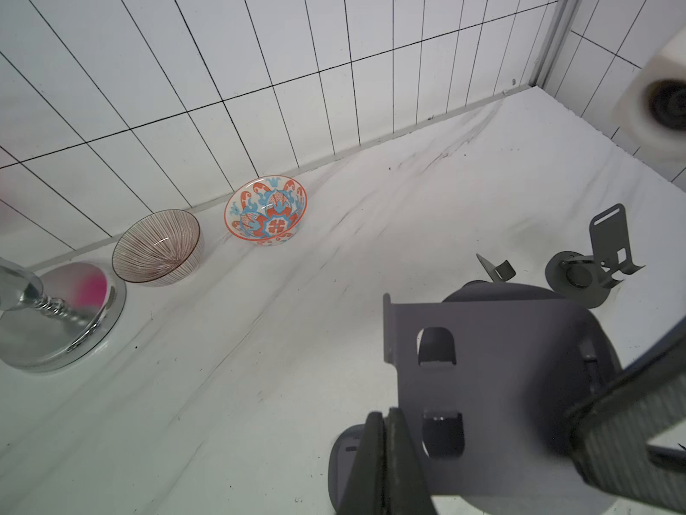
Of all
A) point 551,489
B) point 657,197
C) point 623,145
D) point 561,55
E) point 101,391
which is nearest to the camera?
point 551,489

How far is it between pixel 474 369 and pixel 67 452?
0.465 metres

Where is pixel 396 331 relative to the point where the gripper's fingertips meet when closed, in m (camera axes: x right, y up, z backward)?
(0.009, 0.026, -0.008)

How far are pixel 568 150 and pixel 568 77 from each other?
0.671 ft

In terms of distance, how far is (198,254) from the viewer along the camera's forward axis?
431mm

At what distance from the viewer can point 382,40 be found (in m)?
0.475

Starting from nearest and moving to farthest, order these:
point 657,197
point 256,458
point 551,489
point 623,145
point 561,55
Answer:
point 551,489 → point 256,458 → point 657,197 → point 623,145 → point 561,55

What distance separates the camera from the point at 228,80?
1.485ft

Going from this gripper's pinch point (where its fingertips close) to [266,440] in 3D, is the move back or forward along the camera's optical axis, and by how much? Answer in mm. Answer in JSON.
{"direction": "forward", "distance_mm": 237}

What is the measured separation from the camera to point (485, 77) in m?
0.585

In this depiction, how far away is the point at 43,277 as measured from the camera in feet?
1.541

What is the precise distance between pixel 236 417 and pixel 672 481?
370 millimetres

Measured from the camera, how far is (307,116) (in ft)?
1.729

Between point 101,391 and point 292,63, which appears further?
point 292,63

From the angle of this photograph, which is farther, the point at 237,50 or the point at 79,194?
the point at 79,194

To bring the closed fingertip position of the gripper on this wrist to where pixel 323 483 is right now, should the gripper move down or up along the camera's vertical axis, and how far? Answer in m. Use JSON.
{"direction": "down", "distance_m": 0.168}

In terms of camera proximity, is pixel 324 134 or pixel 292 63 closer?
pixel 292 63

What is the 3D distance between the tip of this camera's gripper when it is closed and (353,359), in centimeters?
27.5

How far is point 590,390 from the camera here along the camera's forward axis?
0.089m

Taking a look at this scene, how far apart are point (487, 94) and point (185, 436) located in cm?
77.9

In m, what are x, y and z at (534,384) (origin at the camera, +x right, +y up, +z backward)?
(0.065, -0.040, -0.092)

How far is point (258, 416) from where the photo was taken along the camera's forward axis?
1.129ft

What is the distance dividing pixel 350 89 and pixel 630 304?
1.732 feet

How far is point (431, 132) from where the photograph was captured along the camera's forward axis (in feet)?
1.836

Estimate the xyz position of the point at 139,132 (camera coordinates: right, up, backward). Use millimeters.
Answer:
(-297, 173, -465)

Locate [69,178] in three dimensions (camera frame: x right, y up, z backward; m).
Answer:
(-0.405, 0.111, -0.484)

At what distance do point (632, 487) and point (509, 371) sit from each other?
3.7cm
